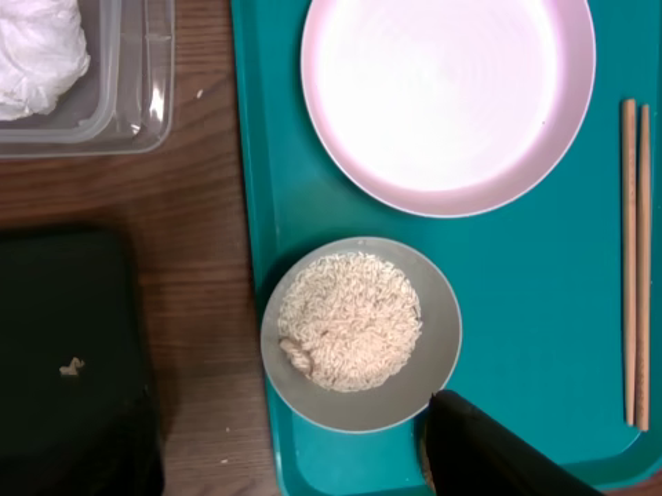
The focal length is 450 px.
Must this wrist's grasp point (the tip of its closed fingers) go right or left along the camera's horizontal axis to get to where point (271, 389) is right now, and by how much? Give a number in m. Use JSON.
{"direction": "left", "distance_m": 0.032}

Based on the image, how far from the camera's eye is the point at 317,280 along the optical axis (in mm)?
293

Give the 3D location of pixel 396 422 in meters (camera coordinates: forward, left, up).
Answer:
(0.281, -0.040, -0.108)

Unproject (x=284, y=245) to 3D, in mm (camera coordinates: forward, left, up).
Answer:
(298, 31, 1)

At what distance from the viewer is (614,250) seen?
1.112 feet

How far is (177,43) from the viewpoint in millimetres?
272

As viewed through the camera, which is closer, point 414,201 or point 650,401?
point 414,201

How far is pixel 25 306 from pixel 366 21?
0.932ft

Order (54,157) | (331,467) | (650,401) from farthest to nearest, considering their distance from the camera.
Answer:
(650,401) → (331,467) → (54,157)

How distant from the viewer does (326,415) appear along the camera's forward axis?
0.929 feet

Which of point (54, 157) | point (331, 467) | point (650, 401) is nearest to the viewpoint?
point (54, 157)

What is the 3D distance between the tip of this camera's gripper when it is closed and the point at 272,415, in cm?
22.3

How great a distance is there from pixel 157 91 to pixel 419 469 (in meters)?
0.319

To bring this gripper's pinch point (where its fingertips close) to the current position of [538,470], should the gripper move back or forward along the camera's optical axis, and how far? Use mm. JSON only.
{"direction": "back", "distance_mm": 32}

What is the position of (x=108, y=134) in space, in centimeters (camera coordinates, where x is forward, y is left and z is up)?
(26.9, 13.9, 7.1)

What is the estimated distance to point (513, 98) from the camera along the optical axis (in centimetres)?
30.7

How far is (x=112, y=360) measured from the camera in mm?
285

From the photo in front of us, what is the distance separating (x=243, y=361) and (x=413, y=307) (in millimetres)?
121

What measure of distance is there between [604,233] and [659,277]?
0.176ft

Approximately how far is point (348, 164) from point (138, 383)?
0.201 m

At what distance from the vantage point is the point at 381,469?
33.0 cm

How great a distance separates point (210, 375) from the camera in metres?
0.303

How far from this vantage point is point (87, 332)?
0.919ft

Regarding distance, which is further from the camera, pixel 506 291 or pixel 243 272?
pixel 506 291

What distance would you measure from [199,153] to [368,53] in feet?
0.413

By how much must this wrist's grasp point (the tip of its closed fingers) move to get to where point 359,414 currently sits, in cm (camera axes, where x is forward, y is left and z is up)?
(19.5, -2.7, -7.3)

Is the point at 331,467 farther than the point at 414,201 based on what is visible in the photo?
Yes
